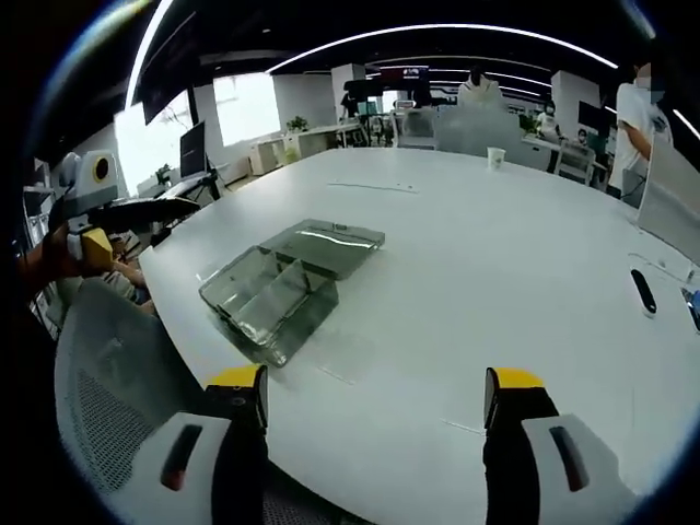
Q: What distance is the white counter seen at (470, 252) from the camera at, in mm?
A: 339 millimeters
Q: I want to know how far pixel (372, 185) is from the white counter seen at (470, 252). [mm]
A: 376 millimeters
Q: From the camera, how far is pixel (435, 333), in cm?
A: 23.2 centimeters
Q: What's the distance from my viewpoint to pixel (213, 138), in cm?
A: 337.9 centimeters
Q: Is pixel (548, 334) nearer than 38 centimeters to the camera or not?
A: yes
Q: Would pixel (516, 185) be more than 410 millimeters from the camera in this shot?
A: yes
